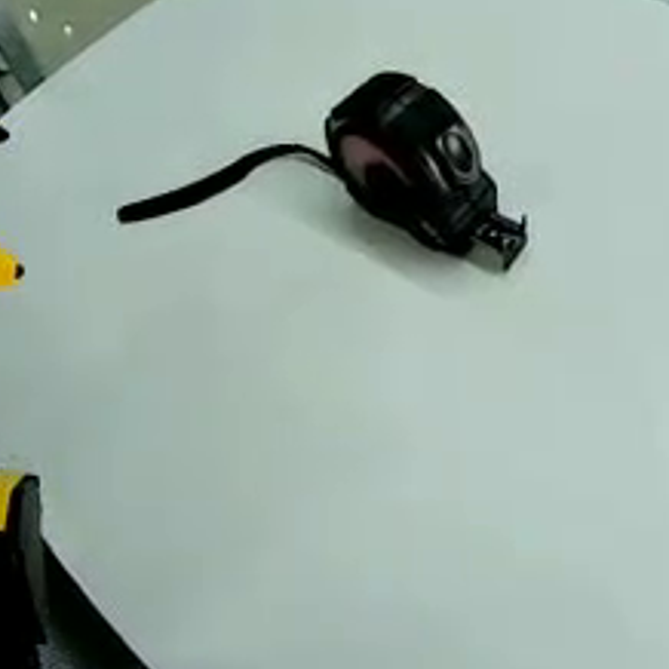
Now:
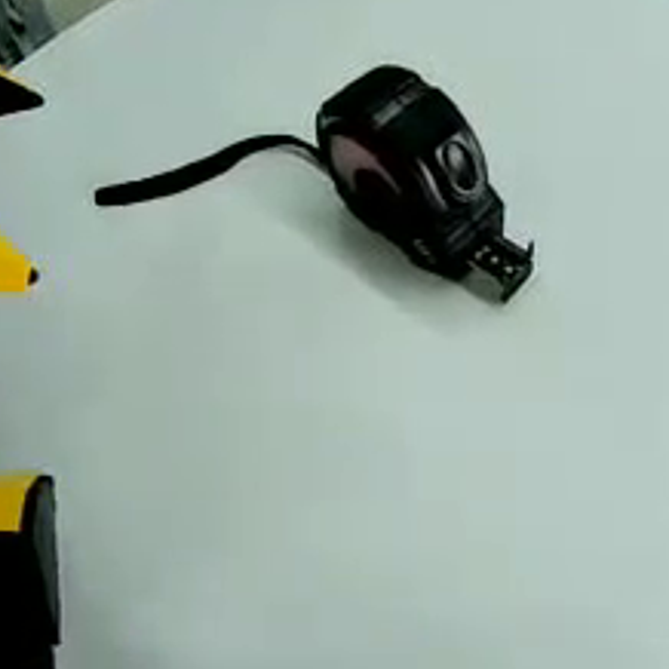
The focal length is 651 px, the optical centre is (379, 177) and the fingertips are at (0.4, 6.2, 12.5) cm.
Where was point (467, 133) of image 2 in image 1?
[462, 125]
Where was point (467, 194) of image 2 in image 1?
[466, 177]
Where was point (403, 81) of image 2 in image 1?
[401, 84]
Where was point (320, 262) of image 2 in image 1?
[335, 252]
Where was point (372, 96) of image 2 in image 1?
[377, 99]
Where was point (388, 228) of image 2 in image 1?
[396, 216]
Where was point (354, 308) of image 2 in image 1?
[367, 293]
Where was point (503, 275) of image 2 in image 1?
[503, 247]
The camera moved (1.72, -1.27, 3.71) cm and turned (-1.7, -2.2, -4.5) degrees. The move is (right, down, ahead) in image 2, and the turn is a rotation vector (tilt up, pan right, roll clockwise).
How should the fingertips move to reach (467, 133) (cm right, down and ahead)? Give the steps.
Same point in image 1: (462, 125)
Lens distortion: small
Without the rotation = (462, 125) rotated by (1.7, 2.2, 4.5) degrees = (492, 113)
Shift in x = 492 - 467 = 25 px
Pixels from centre = 492 - 379 = 113 px
Depth = (focal length · move right - pixels from centre · move ahead) / shift = (651 · 1.72 - 113 · 3.71) / 25 = (1119.72 - 419.23) / 25 = 700.49 / 25 = 28.0 cm
Right of the camera = (x - centre x) · depth / focal length = (467 - 379) · 28.0 / 651 = 3.8 cm
Down from the camera = (y - centre y) · depth / focal length = (133 - 177) · 28.0 / 651 = -1.9 cm
Offset = (right, down, depth) - fingertips = (3.8, -1.9, 28.0) - (0.4, 6.2, 12.5) = (3.4, -8.1, 15.5) cm
Between the fingers? no
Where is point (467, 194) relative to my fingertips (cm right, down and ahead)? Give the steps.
Same point in image 1: (466, 177)
Lens distortion: small
Without the rotation = (466, 177) rotated by (1.7, 2.2, 4.5) degrees = (492, 165)
Shift in y = 165 - 194 = -29 px
Pixels from centre = 165 - 177 = -12 px
Depth = (focal length · move down - pixels from centre · move ahead) / shift = (651 · (-1.27) - (-12) · 3.71) / (-29) = (-826.77 - (-44.52)) / (-29) = -782.25 / (-29) = 27.0 cm
Right of the camera = (x - centre x) · depth / focal length = (467 - 379) · 27.0 / 651 = 3.6 cm
Down from the camera = (y - centre y) · depth / focal length = (194 - 177) · 27.0 / 651 = 0.7 cm
Offset = (right, down, depth) - fingertips = (3.6, 0.7, 27.0) - (0.4, 6.2, 12.5) = (3.2, -5.5, 14.5) cm
Between the fingers? no
